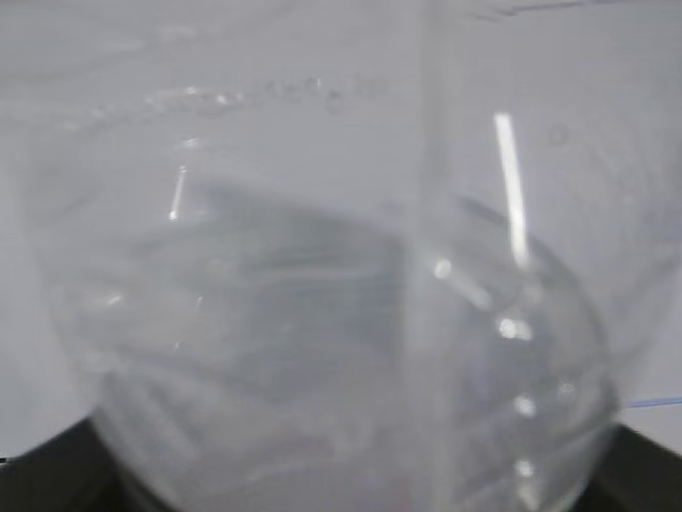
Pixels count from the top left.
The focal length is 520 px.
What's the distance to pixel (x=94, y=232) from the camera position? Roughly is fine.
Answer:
388 mm
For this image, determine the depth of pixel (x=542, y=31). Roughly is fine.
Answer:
390 mm
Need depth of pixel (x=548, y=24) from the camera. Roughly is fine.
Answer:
389 mm
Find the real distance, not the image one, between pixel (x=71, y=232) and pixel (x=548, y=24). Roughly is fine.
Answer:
383 mm
